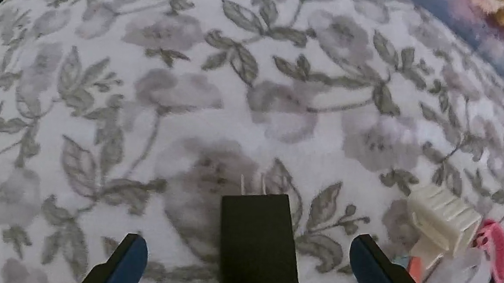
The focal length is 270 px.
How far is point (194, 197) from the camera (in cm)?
16.5
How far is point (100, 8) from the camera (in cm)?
21.9
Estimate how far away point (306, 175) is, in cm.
17.5
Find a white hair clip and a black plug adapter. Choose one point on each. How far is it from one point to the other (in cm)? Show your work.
White hair clip: pixel (443, 219), depth: about 12.9 cm
Black plug adapter: pixel (259, 242), depth: about 13.4 cm
Offset in the image plane: about 11.5 cm
Depth offset = 13.4 - 12.9 = 0.5 cm
Total distance = sqrt(offset in the image plane^2 + depth offset^2) = sqrt(11.5^2 + 0.5^2) = 11.5 cm
